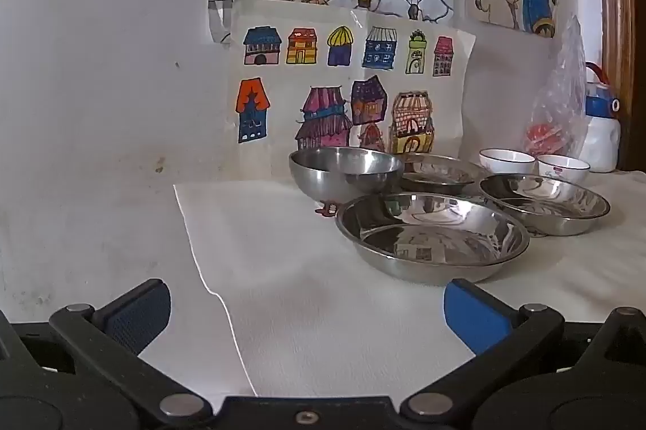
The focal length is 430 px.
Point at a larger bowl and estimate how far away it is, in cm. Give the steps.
Location: (338, 175)
Edge pixels: (292, 176), (399, 174)
Apparent size = √((399 - 292)² + (176 - 174)²) = 107 px
Real size ≈ 10.9 cm
Depth = focal length · real size / apparent size = 430 · 10.9 / 107 = 43.8 cm
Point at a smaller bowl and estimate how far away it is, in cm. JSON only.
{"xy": [558, 167], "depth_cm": 52.3}
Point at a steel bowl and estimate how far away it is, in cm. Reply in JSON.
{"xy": [417, 236], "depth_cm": 36.7}
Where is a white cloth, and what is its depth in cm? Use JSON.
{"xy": [319, 323], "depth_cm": 25.2}
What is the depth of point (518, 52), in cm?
66.5
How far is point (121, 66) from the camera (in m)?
0.454
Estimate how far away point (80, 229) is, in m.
0.483
